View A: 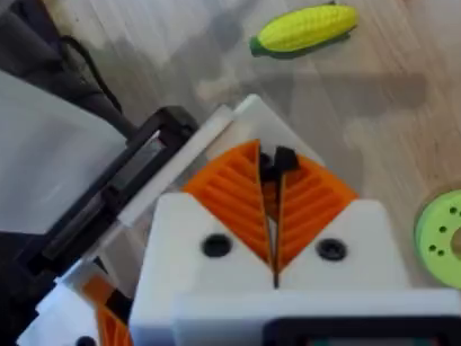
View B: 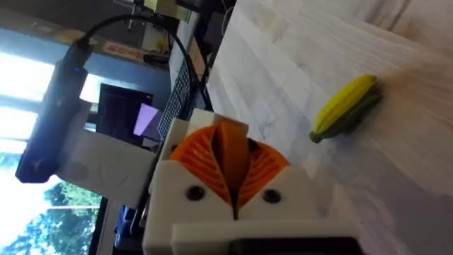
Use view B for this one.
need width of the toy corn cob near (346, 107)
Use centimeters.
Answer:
4.0 cm
